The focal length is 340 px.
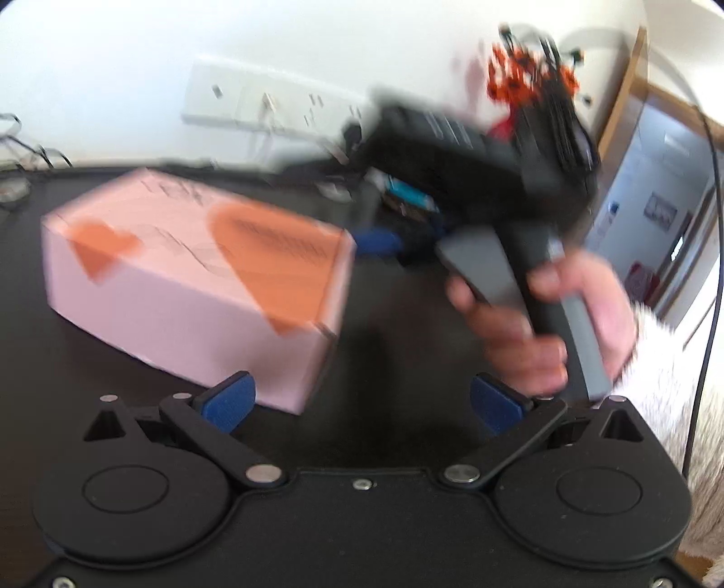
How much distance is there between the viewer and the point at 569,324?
16.8cm

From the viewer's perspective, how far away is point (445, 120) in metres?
0.13

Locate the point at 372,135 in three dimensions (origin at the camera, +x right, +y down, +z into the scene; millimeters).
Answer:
(4, -67, 131)

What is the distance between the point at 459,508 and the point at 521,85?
2.493 feet

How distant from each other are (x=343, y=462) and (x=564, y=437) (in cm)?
10.9

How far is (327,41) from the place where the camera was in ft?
1.46

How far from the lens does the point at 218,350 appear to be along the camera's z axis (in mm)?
150

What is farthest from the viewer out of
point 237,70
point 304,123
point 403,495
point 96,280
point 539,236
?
point 304,123

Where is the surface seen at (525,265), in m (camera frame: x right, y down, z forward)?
(0.093, -0.017, 0.178)

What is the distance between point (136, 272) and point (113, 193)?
0.09 metres

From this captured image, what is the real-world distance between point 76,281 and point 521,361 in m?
0.25

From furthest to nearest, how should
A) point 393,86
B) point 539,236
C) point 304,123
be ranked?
1. point 393,86
2. point 304,123
3. point 539,236

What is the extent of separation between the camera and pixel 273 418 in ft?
0.53

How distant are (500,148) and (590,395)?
0.493 ft

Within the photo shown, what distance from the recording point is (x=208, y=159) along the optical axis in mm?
462

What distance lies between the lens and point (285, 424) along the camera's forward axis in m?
0.16

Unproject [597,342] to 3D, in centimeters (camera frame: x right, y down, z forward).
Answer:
(14.4, 2.9, 17.0)

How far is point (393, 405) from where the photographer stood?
19.9 cm

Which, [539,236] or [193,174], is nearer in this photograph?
[539,236]

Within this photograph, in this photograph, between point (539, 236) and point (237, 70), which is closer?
point (539, 236)

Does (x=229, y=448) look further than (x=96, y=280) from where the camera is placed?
No

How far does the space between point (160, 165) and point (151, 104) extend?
96 mm

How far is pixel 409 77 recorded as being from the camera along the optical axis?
1.887 feet
